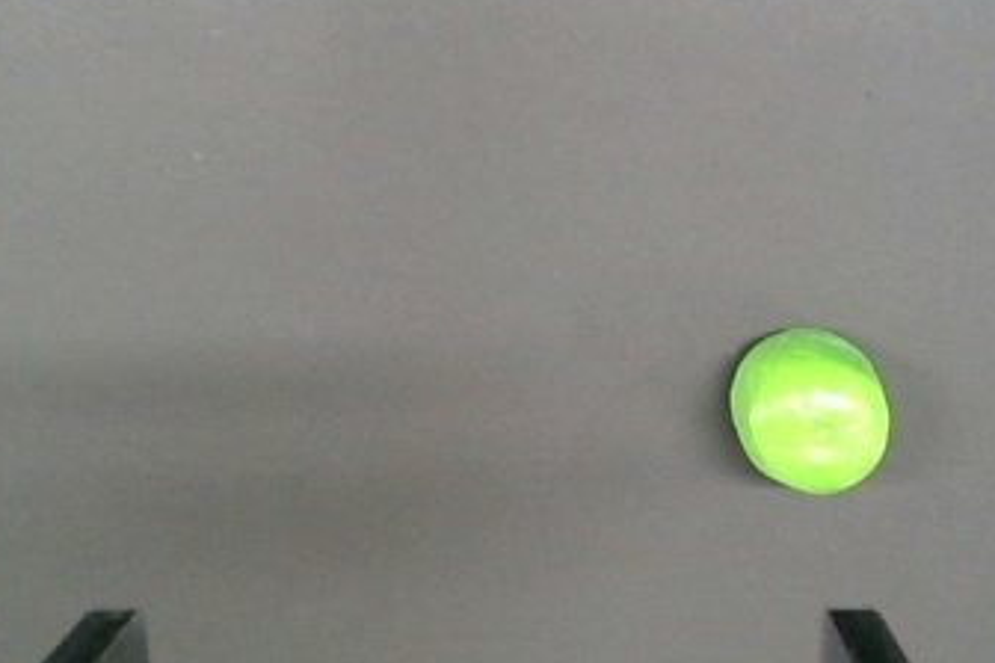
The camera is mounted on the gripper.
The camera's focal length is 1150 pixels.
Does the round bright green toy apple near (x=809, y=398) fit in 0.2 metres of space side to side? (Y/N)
Y
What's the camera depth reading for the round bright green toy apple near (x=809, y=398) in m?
0.533 metres
